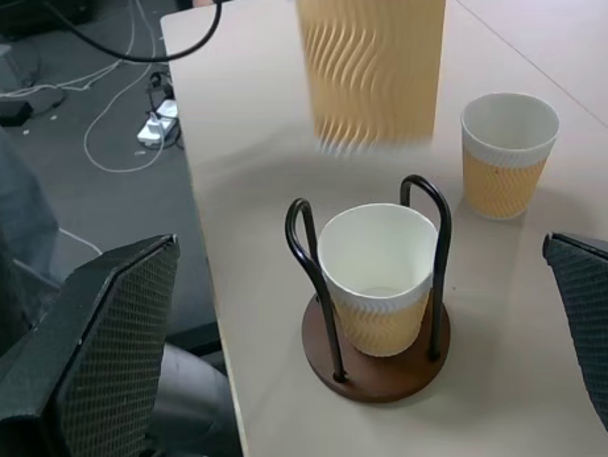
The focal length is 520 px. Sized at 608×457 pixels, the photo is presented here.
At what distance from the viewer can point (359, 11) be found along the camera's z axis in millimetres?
210

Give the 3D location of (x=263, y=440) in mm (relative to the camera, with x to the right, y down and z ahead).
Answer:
(-25, 132, 332)

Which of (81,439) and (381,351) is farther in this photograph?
(381,351)

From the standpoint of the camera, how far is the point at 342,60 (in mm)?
223

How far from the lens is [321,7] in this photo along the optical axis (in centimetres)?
21.5

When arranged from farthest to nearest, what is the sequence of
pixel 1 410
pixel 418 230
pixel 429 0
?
pixel 418 230 > pixel 429 0 > pixel 1 410

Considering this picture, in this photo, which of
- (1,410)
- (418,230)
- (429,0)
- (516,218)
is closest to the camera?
(1,410)

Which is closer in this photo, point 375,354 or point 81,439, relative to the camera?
point 81,439

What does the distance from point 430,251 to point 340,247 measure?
0.183 ft

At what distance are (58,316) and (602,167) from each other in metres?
0.477

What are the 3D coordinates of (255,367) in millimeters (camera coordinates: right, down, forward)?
(-33, 95, 363)

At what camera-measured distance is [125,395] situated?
7.7 centimetres

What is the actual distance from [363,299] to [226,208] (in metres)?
0.221

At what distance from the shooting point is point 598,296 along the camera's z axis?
8.7cm

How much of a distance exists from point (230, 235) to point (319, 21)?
0.255 metres

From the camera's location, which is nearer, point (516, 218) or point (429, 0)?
point (429, 0)

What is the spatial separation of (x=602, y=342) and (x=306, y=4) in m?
0.184

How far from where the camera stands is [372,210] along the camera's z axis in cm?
32.2

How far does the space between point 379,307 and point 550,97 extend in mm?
355

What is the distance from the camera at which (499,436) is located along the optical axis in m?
0.313

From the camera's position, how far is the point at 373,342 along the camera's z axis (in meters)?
0.323

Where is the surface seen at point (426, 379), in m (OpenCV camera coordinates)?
(0.077, 0.095, 0.335)

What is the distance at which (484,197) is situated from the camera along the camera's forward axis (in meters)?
0.410
